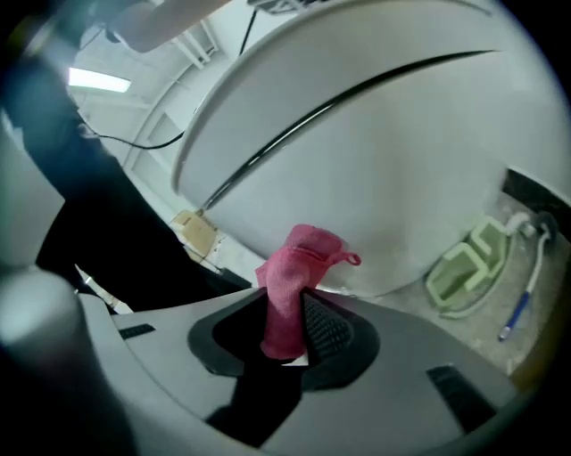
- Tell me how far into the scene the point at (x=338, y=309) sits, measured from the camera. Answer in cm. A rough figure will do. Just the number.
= 7
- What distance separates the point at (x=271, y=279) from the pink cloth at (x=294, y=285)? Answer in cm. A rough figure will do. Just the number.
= 2
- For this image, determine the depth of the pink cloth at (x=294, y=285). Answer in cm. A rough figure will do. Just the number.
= 9
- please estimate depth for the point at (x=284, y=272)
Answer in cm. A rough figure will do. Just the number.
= 10
